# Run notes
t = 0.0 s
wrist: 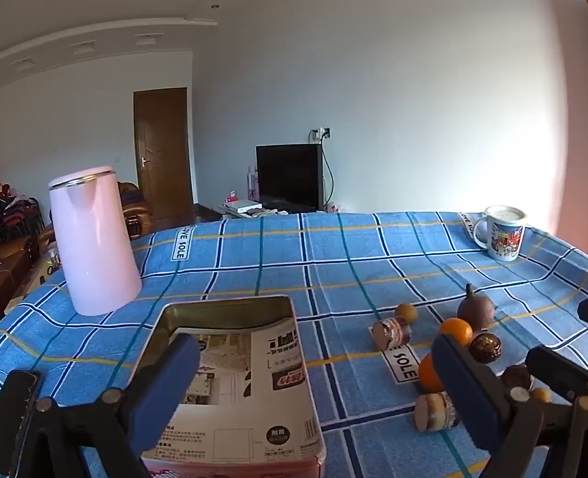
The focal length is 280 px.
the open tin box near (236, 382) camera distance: 0.24 metres
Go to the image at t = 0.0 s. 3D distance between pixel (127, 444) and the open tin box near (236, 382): 0.21 metres
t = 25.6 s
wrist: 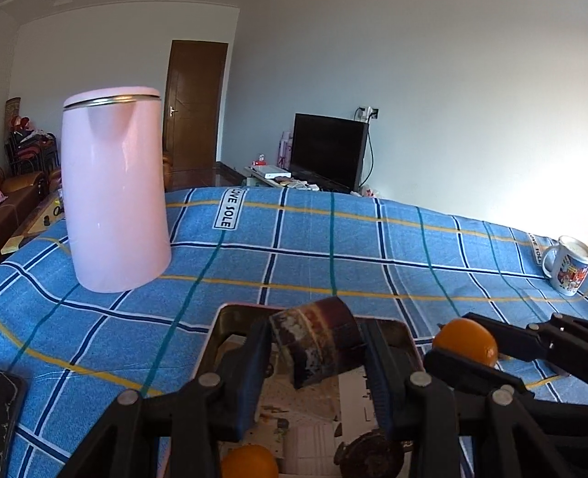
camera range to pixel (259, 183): 2.28 metres
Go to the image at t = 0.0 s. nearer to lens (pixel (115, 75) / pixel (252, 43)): Pixel (252, 43)
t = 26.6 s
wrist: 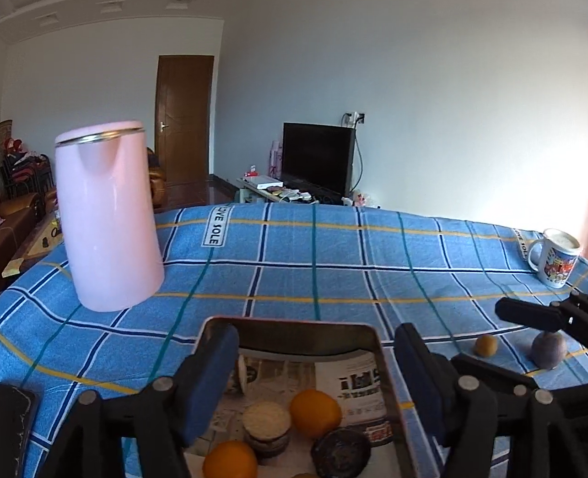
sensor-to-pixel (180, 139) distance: 3.85 metres
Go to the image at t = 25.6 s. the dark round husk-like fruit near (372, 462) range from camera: 0.11 metres
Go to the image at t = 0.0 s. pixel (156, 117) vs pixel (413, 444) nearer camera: Pixel (413, 444)
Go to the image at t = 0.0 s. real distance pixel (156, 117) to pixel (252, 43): 2.18 metres
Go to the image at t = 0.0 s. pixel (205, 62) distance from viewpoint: 3.29 metres
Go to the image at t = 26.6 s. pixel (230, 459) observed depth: 0.12 metres
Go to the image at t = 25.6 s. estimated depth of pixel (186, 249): 0.37 metres
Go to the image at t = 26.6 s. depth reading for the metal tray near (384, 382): 0.19 metres
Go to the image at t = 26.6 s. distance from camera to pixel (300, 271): 0.39 metres
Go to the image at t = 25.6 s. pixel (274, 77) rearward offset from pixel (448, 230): 2.20 metres
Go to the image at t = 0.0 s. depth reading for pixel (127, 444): 0.05 metres
